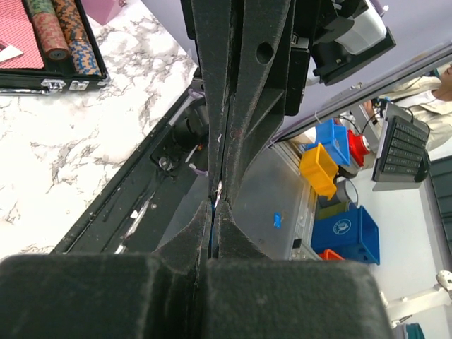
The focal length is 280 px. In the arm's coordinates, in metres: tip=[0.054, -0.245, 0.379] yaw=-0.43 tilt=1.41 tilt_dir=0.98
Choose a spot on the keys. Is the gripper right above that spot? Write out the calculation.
Keys: pixel (219, 188)
Where the gripper would land: (41, 272)
Error right in the picture ≈ -0.005 m (as if seen from straight overhead; perspective puts the point's pixel right of the landing spot)
Error up in the picture ≈ 0.008 m
Picture right, in the arm's axes = (cos(yaw), sin(yaw)) = (cos(-0.43), sin(-0.43)) = (0.909, -0.417)
Picture up, in the arm's axes = (-sin(yaw), cos(yaw)) = (0.417, 0.909)
Move = error right × picture right + error up × picture up = -0.005 × (0.909, -0.417) + 0.008 × (0.417, 0.909) = (-0.001, 0.009) m
Goal = tip + move = (0.054, -0.245) + (-0.001, 0.009) = (0.053, -0.236) m
Distance to move = √((-0.001)² + 0.009²) = 0.009 m
Lined up (within 0.02 m)? 0.009 < 0.02, so yes
